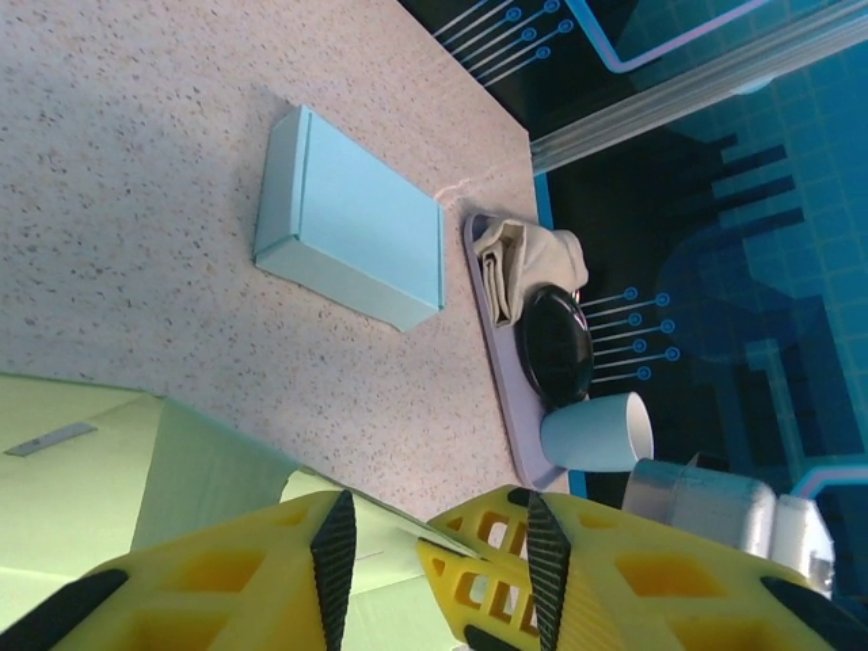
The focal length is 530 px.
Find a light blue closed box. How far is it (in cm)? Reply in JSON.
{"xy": [354, 219], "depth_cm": 36.7}
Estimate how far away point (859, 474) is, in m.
0.532
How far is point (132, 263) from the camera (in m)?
0.280
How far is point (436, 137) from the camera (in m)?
0.568
